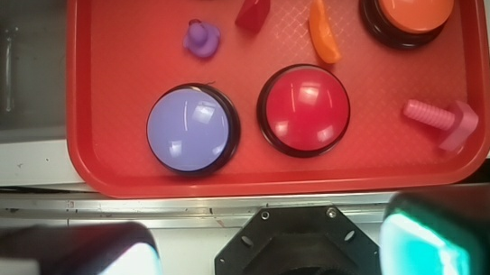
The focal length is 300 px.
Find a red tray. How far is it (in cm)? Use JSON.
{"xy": [131, 13], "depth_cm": 28.0}
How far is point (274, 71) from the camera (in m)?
0.283
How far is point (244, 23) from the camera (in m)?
0.274
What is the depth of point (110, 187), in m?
0.266
